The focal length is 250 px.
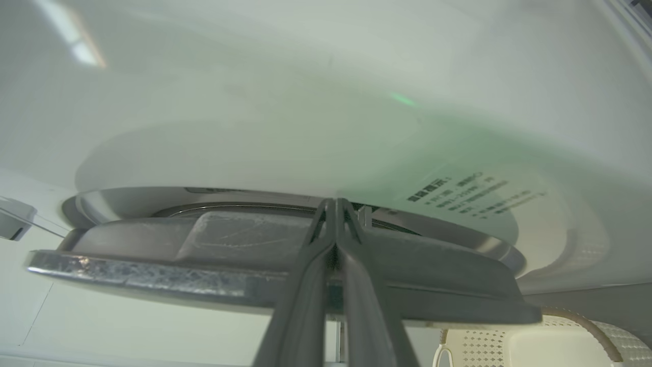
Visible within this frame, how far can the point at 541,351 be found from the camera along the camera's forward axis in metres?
0.398

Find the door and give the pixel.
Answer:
[153,265]
